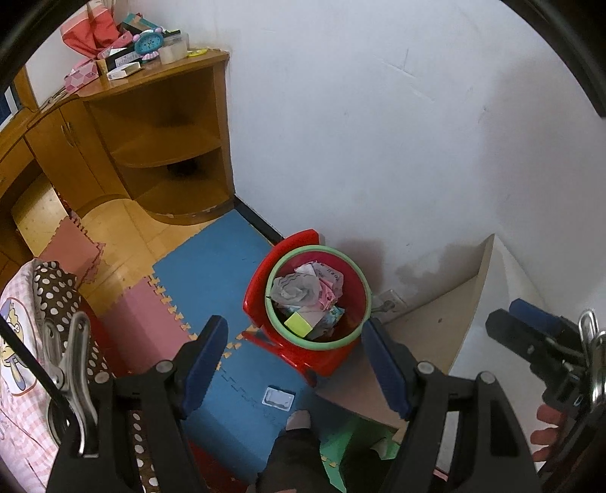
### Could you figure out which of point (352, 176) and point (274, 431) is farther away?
point (274, 431)

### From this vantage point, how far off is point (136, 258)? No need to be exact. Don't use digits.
one hundred two centimetres

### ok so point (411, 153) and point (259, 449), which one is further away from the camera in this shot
point (259, 449)

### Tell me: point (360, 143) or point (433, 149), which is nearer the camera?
point (433, 149)

